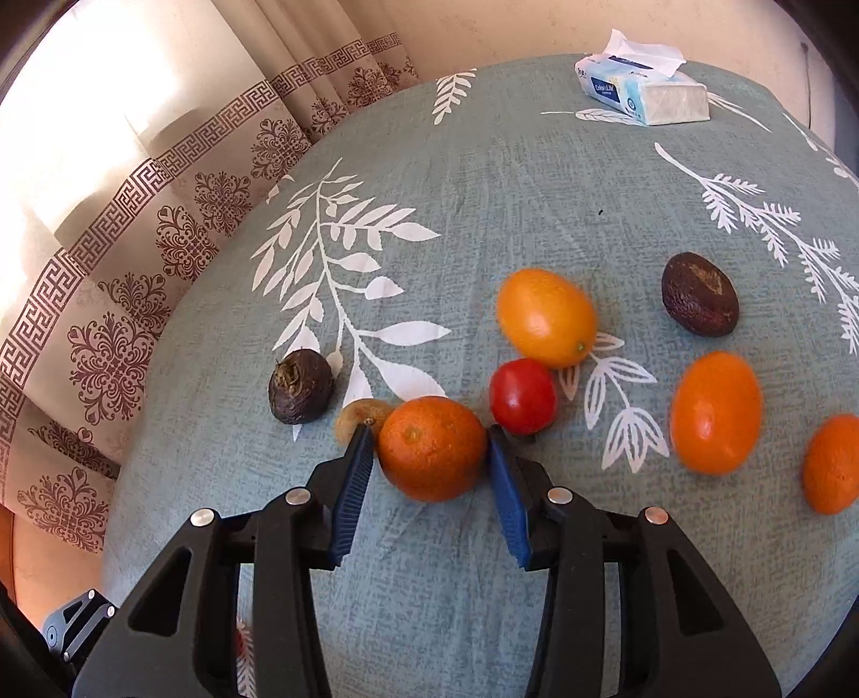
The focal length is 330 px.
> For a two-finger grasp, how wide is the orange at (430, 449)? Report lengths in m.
0.037 metres.
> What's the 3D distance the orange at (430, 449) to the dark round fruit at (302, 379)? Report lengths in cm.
8.7 centimetres.
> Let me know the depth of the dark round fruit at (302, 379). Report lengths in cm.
15.9 centimetres.
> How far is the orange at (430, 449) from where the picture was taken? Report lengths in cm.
10.3 centimetres.
